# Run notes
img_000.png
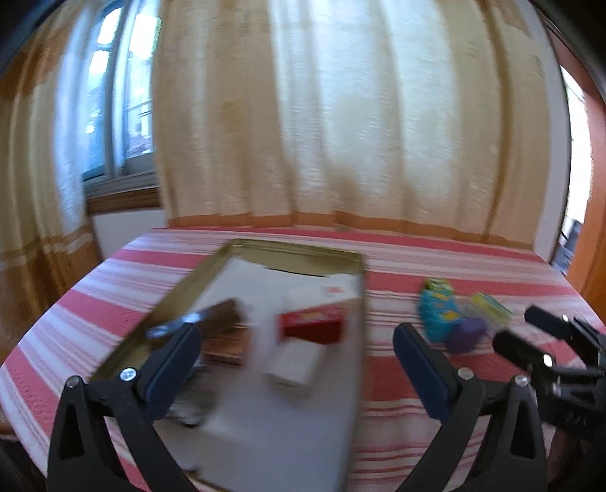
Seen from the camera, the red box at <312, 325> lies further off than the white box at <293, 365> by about 1 inch.
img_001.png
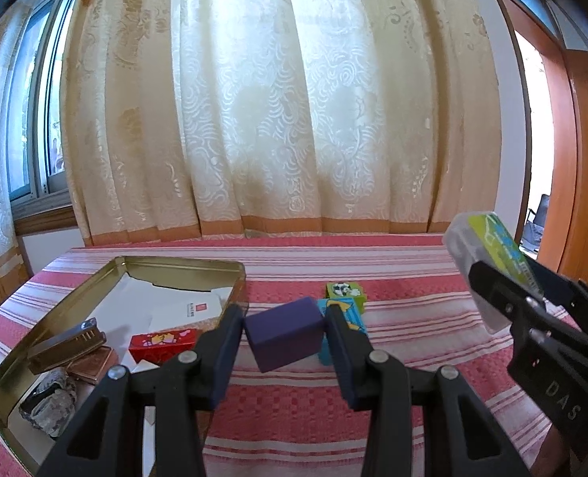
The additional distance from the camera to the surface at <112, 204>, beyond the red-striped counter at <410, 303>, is 6 inches.
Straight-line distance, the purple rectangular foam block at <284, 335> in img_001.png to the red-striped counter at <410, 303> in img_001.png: 9 inches.
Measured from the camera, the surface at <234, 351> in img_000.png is 7 inches away.
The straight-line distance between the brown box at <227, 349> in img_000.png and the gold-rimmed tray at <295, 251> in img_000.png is 7 inches.
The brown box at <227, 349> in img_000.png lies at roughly 8 inches from the camera.
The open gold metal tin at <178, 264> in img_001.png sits 11 inches from the camera.
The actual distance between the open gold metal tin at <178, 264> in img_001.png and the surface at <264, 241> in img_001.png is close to 8 inches.
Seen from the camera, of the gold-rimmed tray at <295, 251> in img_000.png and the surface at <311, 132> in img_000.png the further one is the surface at <311, 132> in img_000.png.
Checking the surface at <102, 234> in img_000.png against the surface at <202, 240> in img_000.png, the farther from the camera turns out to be the surface at <102, 234> in img_000.png.
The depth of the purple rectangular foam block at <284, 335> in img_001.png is 4 inches.
